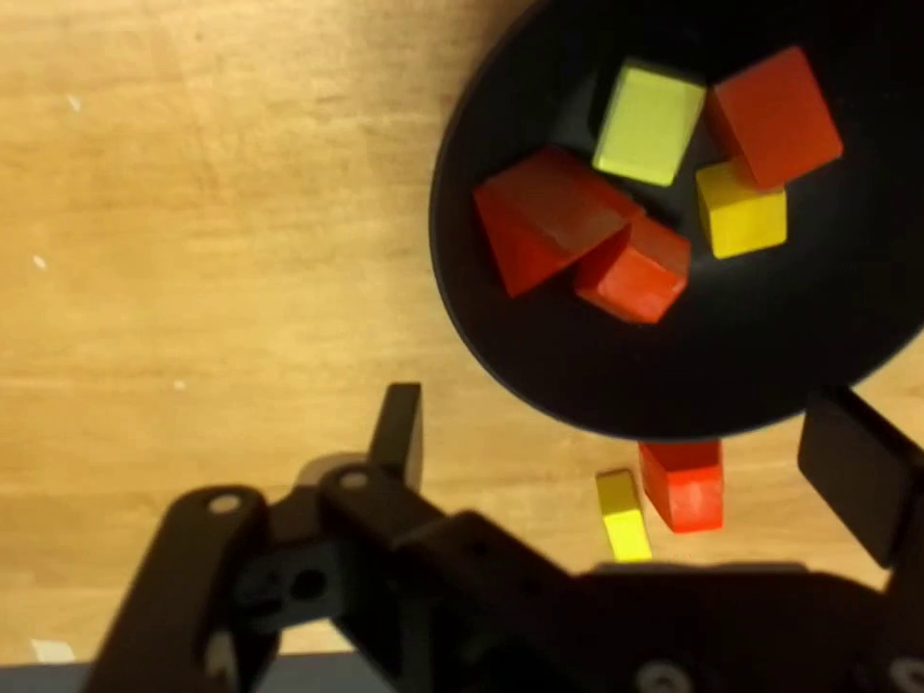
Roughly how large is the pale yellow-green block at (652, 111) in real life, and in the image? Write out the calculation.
True size ≈ 3.5 cm
Opposite edges: (630, 178), (665, 73)
Apparent size = √((665 - 630)² + (178 - 73)²) = 111 px
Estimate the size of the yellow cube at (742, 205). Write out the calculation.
True size ≈ 3.3 cm
Opposite edges: (732, 163), (754, 250)
Apparent size = √((754 - 732)² + (250 - 163)²) = 90 px
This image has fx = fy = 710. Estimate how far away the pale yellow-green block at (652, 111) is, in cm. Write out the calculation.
Depth = focal length · true size / apparent size = 710 · 3.5 / 111 = 22.4 cm
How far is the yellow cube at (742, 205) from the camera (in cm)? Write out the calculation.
Depth = focal length · true size / apparent size = 710 · 3.3 / 90 = 26.0 cm
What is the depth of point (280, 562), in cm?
10.9
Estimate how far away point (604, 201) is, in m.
0.24
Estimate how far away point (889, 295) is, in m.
0.25
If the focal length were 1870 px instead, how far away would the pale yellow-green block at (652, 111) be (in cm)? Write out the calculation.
Depth = focal length · true size / apparent size = 1870 · 3.5 / 111 = 59.0 cm
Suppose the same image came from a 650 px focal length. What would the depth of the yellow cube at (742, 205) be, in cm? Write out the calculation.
Depth = focal length · true size / apparent size = 650 · 3.3 / 90 = 23.8 cm
